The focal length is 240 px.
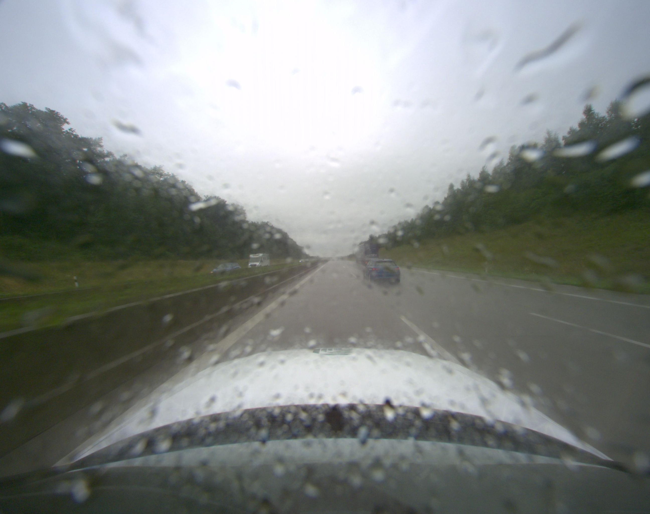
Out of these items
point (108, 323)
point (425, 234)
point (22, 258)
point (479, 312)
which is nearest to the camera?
point (108, 323)

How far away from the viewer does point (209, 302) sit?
537cm

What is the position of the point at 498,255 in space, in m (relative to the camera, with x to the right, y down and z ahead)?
(18.26, 0.01, 26.24)

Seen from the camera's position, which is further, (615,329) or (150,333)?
(615,329)

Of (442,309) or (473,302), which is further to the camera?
(473,302)

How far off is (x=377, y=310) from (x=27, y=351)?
6214mm

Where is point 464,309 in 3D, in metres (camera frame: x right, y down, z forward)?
(3.85, 1.51, 6.92)

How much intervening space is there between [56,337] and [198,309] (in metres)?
2.41

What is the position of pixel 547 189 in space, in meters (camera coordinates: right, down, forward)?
(28.17, -8.48, 31.41)

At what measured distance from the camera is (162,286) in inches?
272

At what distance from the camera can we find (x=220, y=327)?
5.50 m

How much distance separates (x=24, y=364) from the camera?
7.07ft

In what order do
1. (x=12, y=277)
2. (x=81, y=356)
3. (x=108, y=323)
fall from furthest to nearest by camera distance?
(x=12, y=277) > (x=108, y=323) > (x=81, y=356)

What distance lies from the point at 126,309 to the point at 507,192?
1920 inches

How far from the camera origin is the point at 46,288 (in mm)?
4585

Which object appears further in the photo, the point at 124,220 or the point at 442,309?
the point at 124,220

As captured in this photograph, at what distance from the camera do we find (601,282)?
1176 centimetres

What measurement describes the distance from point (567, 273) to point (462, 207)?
135ft

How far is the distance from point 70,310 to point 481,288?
13.2 metres

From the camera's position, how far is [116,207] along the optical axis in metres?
45.6

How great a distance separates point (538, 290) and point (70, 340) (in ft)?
46.8

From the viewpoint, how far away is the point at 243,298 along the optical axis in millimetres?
7286

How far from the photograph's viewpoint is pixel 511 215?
3477 centimetres
